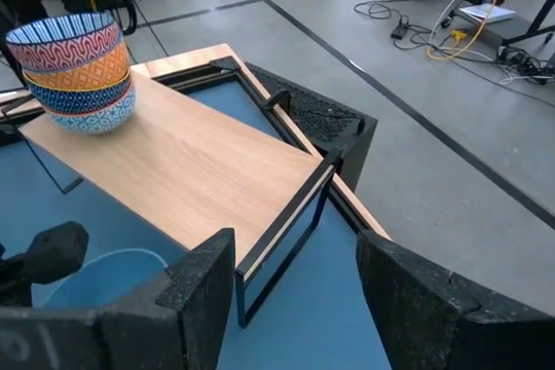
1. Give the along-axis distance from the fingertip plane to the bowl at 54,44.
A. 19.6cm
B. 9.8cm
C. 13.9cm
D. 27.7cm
D
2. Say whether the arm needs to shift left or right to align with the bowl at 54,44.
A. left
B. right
A
